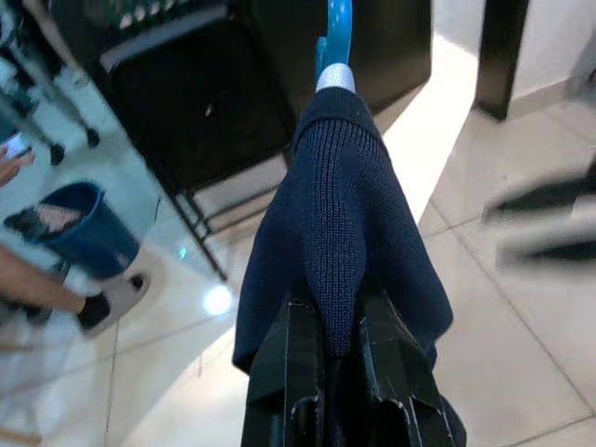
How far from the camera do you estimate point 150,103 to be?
86.3 cm

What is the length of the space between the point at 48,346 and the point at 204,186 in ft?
2.224

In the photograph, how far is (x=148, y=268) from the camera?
3.926 ft

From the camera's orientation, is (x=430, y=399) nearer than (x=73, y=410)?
Yes

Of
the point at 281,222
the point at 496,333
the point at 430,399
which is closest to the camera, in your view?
the point at 430,399

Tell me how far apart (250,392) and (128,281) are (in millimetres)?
1188

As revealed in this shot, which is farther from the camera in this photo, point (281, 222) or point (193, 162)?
point (193, 162)

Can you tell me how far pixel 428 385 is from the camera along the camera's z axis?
64mm

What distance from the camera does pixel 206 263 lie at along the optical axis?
115.5 cm

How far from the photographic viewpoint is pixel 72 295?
102.8cm

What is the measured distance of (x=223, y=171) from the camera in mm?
987

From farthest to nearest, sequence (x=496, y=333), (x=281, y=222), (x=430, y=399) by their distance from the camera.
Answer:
1. (x=496, y=333)
2. (x=281, y=222)
3. (x=430, y=399)

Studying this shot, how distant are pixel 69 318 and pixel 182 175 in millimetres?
615

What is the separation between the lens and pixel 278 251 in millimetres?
99

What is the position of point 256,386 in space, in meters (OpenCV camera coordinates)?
(-0.007, 0.028, 0.065)

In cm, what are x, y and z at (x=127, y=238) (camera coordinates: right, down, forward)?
(-54.9, 4.9, 120.5)

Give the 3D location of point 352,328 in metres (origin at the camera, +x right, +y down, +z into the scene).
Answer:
(0.011, 0.021, 0.075)

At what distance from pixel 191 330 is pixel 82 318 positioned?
32.1cm

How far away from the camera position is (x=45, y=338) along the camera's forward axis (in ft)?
3.672

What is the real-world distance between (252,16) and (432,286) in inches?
36.62

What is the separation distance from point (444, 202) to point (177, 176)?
0.761 metres

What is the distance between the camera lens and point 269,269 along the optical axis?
10.4 cm
